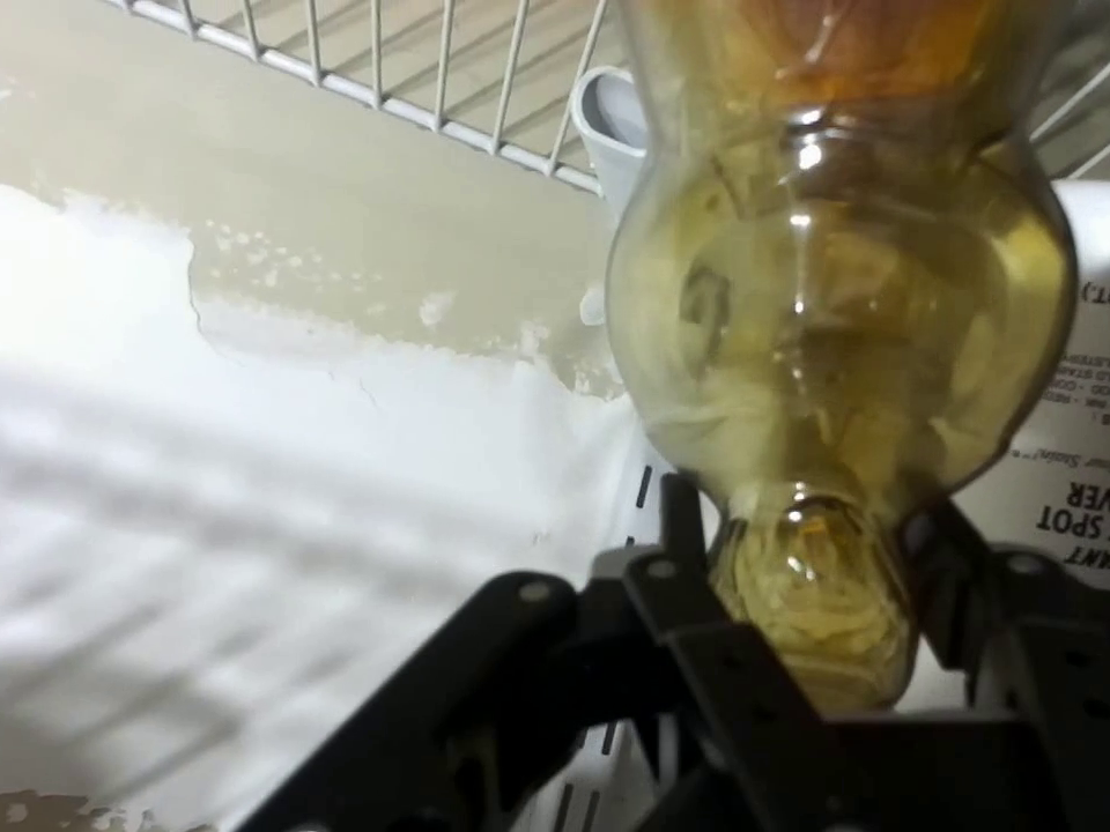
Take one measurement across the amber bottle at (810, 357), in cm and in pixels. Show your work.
Actual span: about 7.6 cm
Opposite edges: (615, 357), (1059, 357)
Apparent span = 1059 - 615 = 444 px
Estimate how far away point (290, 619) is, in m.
0.32
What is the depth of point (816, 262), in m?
0.13
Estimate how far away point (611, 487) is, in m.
0.37
